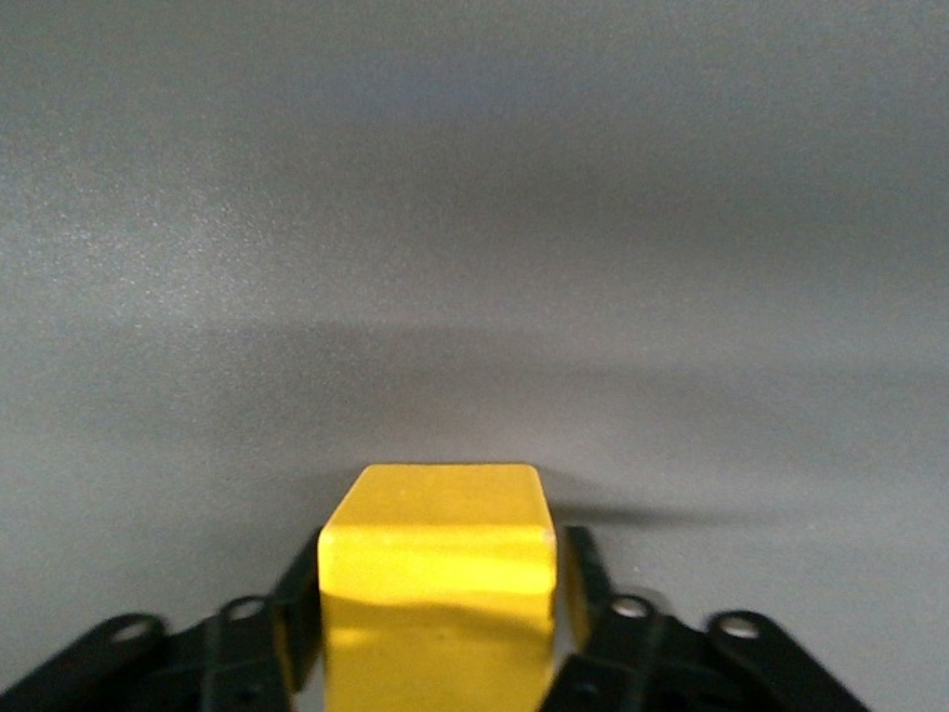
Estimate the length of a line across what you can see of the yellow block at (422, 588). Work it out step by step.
Actual size: about 4.8 cm
Endpoints: (321, 588), (553, 588)
Size in the image = 553 - 321 = 232 px
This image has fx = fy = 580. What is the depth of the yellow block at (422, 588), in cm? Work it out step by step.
Distance from the camera = focal length * actual size / size in the image = 580 * 4.8 / 232 = 12.0 cm
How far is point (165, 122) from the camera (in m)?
0.154
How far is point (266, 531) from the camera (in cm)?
16.5
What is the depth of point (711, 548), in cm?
16.6
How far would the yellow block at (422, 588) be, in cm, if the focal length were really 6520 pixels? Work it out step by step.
Distance from the camera = focal length * actual size / size in the image = 6520 * 4.8 / 232 = 134.9 cm
